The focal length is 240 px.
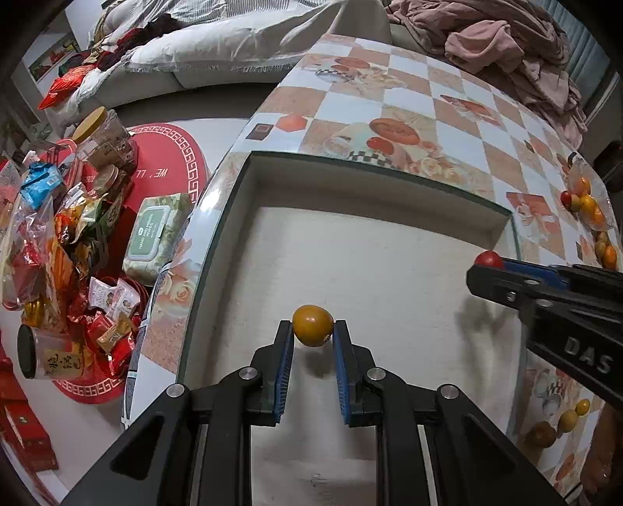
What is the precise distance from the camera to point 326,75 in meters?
0.244

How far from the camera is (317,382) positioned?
5.24 inches

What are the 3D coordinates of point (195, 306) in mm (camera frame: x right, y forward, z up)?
(-64, 116, -22)

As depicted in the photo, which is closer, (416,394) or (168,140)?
(416,394)

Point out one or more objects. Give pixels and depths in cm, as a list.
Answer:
- shallow dark-rimmed box (373, 171): 15.1 cm
- red tomato (489, 259): 11.9 cm
- yellow cherry tomato (312, 325): 11.2 cm

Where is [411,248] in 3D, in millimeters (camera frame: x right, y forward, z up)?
(70, 163, 12)

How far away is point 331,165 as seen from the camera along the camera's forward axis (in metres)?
0.153

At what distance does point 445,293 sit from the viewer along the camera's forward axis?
0.500 feet

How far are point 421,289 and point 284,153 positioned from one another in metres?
0.132

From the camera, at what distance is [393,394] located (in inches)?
2.66

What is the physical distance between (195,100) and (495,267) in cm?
155.9

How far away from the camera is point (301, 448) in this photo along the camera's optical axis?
118 millimetres

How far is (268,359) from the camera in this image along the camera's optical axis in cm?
9.0

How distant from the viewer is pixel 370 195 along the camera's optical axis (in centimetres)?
17.0

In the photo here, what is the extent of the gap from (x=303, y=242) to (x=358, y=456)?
150 mm

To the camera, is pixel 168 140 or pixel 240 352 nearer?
pixel 240 352

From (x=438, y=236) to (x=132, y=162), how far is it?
2.110 ft
